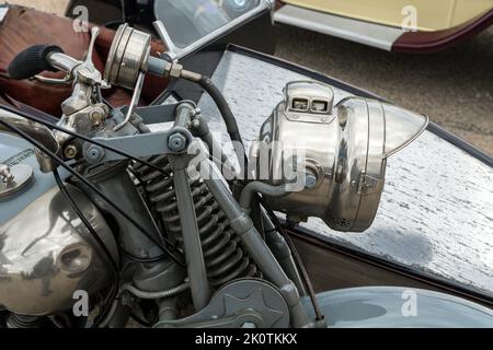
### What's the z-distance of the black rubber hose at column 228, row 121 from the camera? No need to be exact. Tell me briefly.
It's 1.3 meters away.

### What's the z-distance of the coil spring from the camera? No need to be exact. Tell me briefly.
It's 1.3 meters away.

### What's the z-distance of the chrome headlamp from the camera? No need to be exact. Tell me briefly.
It's 1.2 meters away.

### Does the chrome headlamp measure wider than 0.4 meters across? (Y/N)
N

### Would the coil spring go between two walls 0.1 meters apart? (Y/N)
Y

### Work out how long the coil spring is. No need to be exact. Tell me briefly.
Around 0.2 meters, longest side.

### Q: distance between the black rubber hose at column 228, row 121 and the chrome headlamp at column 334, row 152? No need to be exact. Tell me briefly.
About 0.2 meters, straight-line.

